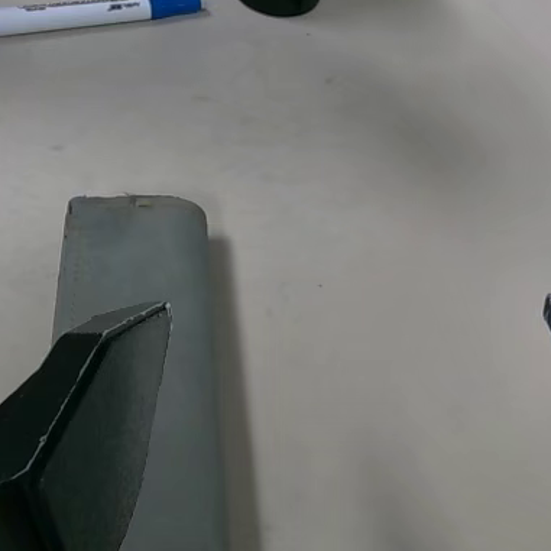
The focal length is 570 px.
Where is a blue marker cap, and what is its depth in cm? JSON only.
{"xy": [164, 5], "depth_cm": 31.3}
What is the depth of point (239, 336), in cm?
22.2
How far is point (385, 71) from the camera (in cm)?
32.7
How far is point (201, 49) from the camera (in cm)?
30.8
